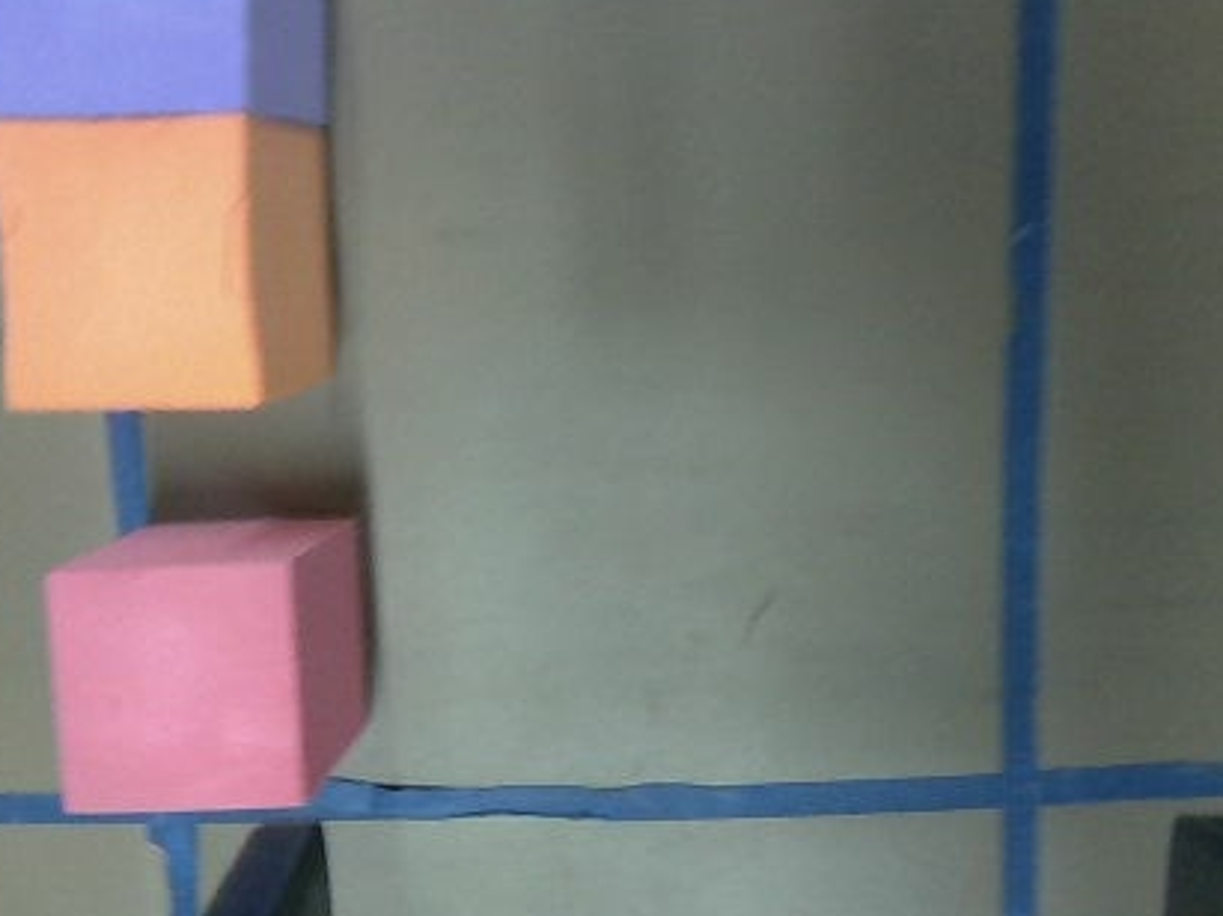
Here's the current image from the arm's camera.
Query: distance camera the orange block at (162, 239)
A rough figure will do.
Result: The camera is 30 centimeters from the orange block at (162, 239).
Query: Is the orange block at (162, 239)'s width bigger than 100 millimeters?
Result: no
